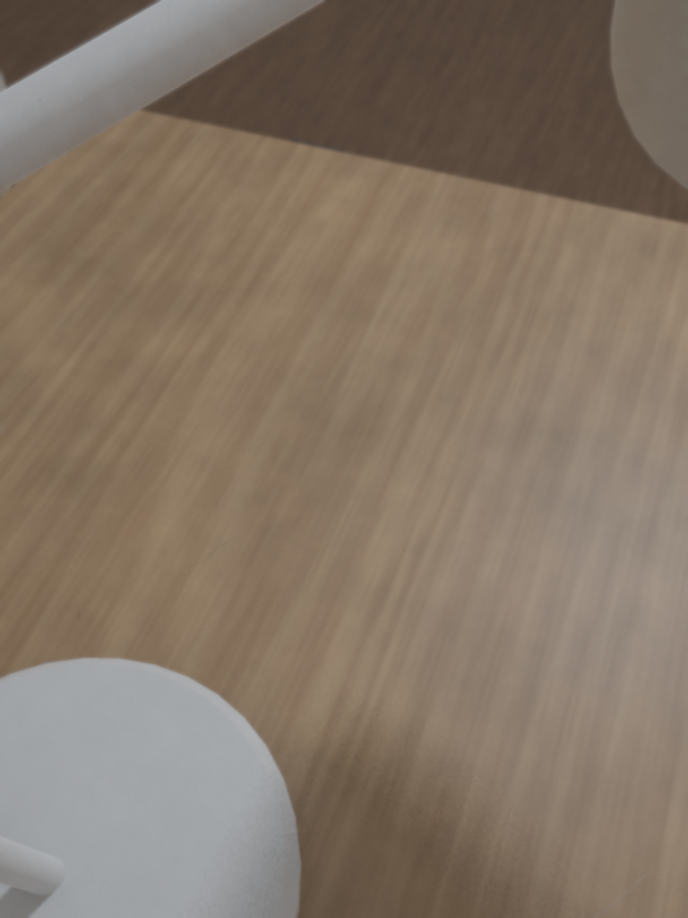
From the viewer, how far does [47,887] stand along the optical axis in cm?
31.4

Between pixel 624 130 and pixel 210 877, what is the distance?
193.9 cm

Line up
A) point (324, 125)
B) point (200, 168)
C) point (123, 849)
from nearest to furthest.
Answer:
point (123, 849) → point (200, 168) → point (324, 125)

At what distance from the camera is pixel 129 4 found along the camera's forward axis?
233.6 cm

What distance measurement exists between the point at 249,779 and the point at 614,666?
0.493ft

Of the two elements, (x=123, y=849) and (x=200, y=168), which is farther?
(x=200, y=168)

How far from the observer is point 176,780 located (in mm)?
342

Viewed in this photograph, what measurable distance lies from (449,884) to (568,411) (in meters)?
0.230

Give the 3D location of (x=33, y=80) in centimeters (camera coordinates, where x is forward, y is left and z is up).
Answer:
(14.5, 4.6, 5.6)

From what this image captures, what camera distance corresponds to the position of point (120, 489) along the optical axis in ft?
1.465

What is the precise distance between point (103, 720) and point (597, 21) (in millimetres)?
2307

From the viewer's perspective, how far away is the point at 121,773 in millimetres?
344

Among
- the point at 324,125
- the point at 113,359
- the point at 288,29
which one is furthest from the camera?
the point at 288,29

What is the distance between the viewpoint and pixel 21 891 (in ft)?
1.046

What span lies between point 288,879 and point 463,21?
2279mm

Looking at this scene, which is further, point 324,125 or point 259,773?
point 324,125

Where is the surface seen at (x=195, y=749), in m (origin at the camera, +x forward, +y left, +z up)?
(0.349, 0.053, -0.103)

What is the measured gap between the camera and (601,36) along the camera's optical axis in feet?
7.288

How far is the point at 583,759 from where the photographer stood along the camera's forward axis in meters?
0.364

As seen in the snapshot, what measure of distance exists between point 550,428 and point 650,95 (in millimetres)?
226

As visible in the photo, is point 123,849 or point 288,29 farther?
point 288,29

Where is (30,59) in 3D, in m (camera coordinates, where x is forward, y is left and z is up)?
(2.176, 0.696, 0.885)

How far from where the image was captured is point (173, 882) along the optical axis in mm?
320
